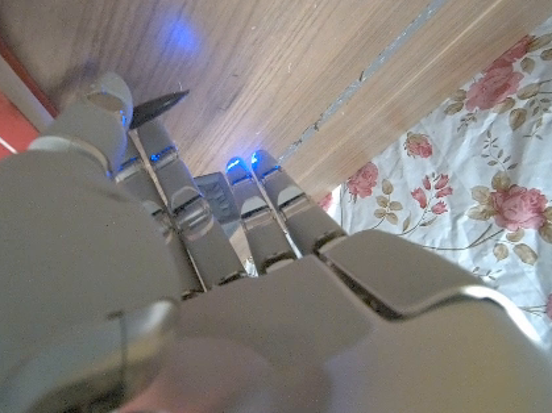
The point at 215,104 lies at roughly 21.5 cm from the camera.
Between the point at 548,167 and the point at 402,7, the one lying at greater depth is the point at 548,167.
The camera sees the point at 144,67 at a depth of 15.6 cm.
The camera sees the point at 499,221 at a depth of 45.6 cm.
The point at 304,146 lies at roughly 36.2 cm from the camera.
